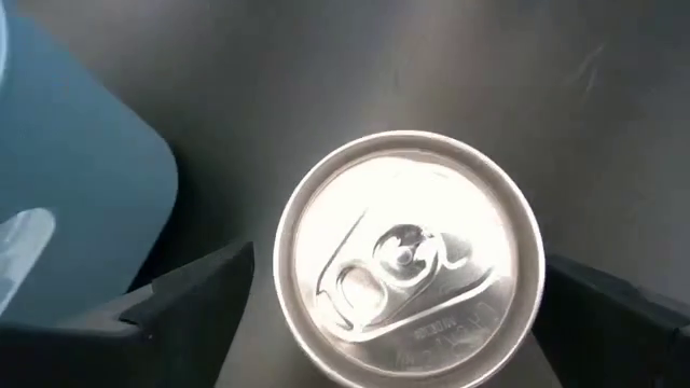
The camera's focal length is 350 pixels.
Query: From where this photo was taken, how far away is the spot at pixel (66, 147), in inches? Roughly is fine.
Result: 5
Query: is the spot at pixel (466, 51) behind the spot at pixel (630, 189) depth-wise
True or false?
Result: true
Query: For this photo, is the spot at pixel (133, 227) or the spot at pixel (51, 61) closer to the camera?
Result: spot at pixel (51, 61)
